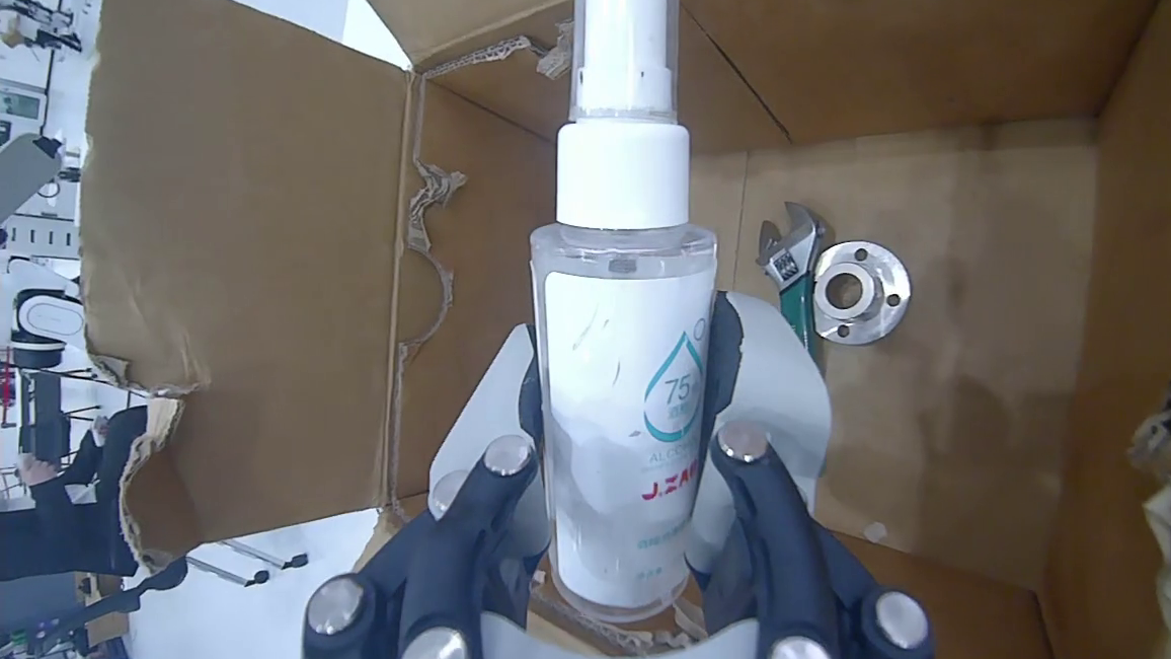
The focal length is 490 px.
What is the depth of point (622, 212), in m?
0.095
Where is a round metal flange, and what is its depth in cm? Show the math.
Pixel: (862, 268)
Edge pixels: (862, 241), (862, 344)
Size in the image = 344 - 241 = 103 px
Actual size: about 5.6 cm
Depth = focal length * actual size / size in the image = 490 * 5.6 / 103 = 26.6 cm
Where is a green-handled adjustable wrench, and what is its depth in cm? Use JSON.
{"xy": [790, 257], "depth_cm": 27.3}
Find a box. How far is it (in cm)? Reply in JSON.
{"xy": [997, 49], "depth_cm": 16.7}
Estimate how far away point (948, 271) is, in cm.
24.1
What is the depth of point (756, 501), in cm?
7.8
